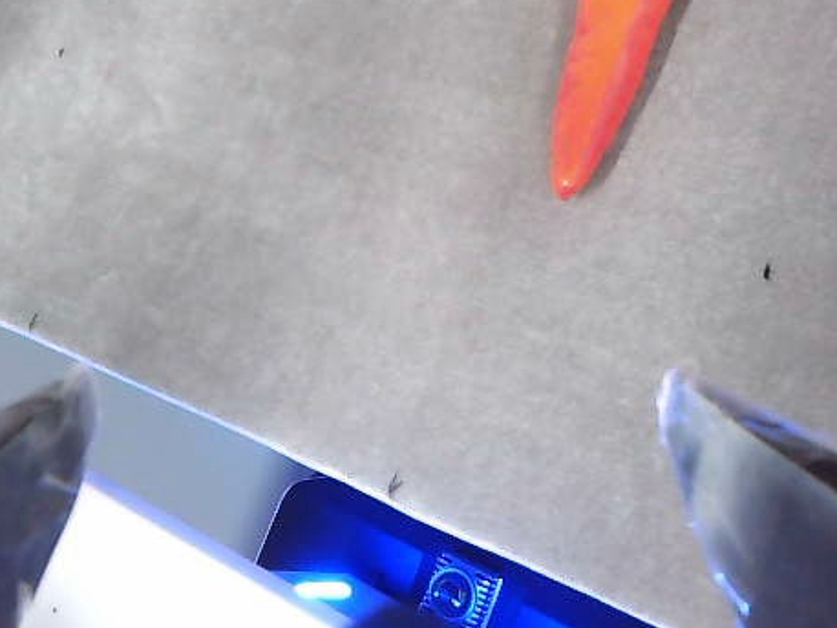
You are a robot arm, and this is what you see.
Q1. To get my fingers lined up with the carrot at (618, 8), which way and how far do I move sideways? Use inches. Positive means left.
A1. -3.6

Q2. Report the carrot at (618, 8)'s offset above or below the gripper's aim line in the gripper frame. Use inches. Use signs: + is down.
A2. -1.5

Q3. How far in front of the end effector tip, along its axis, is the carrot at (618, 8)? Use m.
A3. 0.213

